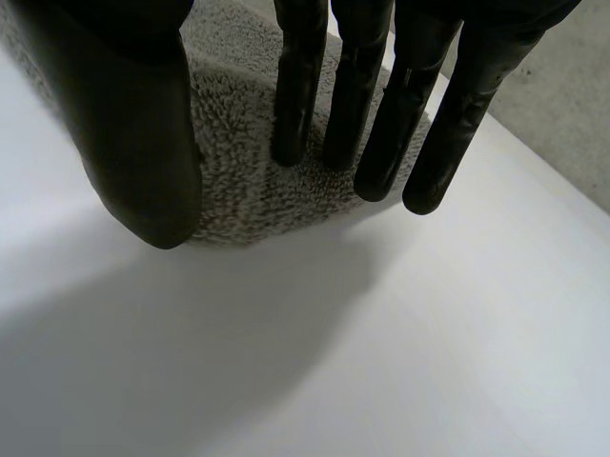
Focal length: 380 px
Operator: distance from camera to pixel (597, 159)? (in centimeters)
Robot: Close to 54.3 centimeters.
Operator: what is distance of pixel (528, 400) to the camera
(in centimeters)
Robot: About 17.5 centimeters.
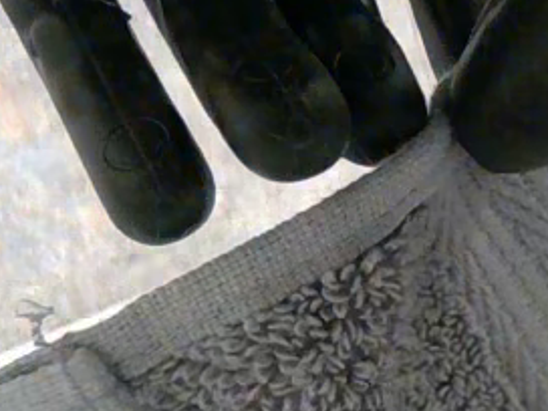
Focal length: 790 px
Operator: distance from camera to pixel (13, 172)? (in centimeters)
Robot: Close to 56.2 centimeters.
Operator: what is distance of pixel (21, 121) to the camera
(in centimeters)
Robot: About 55.9 centimeters.
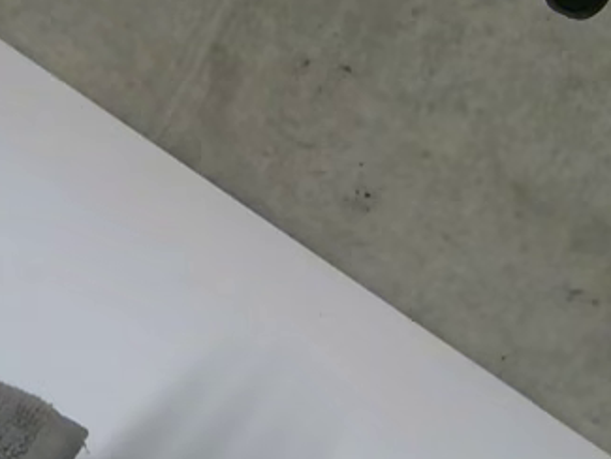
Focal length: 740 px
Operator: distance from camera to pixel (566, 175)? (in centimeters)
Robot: Close to 63.8 centimeters.
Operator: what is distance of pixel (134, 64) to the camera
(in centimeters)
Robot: About 72.9 centimeters.
